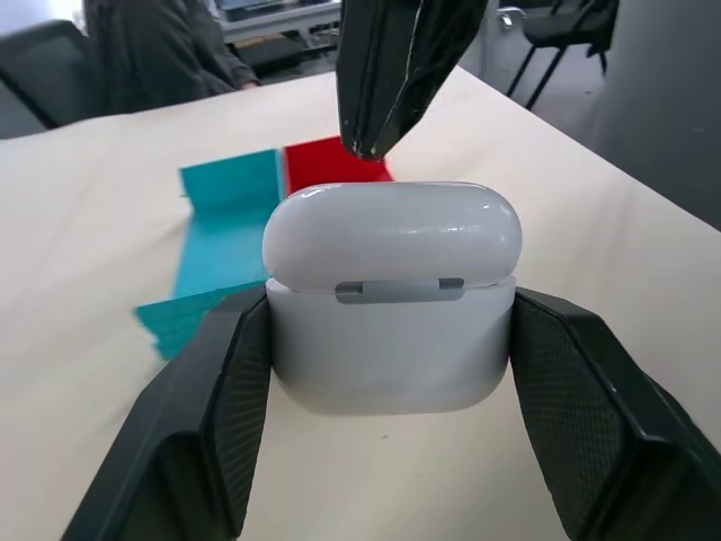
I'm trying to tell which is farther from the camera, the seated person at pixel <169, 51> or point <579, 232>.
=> The seated person at pixel <169, 51>.
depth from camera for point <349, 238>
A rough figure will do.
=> 0.08 m.
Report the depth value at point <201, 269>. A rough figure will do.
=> 0.30 m.
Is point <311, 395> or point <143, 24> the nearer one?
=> Point <311, 395>.
